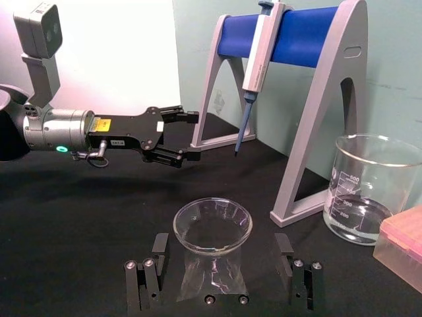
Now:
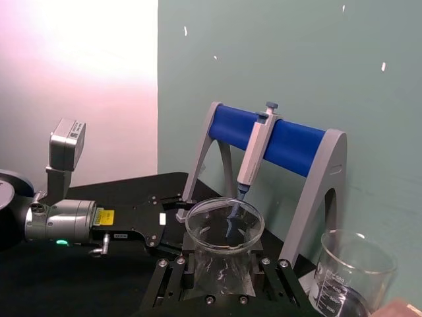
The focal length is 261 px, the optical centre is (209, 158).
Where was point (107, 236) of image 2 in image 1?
[103, 141]
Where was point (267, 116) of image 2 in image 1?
[272, 5]
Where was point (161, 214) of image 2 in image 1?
[159, 123]
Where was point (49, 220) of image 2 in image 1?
[45, 125]
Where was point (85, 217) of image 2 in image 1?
[79, 122]
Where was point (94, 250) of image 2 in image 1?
[91, 155]
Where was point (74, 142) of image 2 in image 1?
[39, 19]
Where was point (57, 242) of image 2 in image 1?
[57, 148]
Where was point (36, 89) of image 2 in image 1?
hidden
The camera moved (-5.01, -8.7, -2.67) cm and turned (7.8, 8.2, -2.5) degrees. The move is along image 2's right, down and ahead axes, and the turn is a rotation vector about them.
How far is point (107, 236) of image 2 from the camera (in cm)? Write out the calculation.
In image 1: (103, 141)
Lens distortion: small
Corrected for the turn = (103, 141) rotated by (-7.8, -8.2, 2.5) degrees = (57, 171)
Shift in y = 171 - 236 = -65 px
Pixels from centre = 171 - 158 = 13 px
Depth = (focal length * move down - pixels from centre * move ahead) / shift = (261 * (-8.7) - 13 * (-2.67)) / (-65) = (-2270.7 - (-34.71)) / (-65) = -2235.99 / (-65) = 34.4 cm
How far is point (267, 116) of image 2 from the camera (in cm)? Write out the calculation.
In image 1: (272, 5)
Lens distortion: small
Corrected for the turn = (272, 5) rotated by (-7.8, -8.2, 2.5) degrees = (236, 54)
Shift in y = 54 - 116 = -62 px
Pixels from centre = 54 - 158 = -104 px
Depth = (focal length * move down - pixels from centre * move ahead) / shift = (261 * (-8.7) - (-104) * (-2.67)) / (-62) = (-2270.7 - 277.68) / (-62) = -2548.38 / (-62) = 41.1 cm
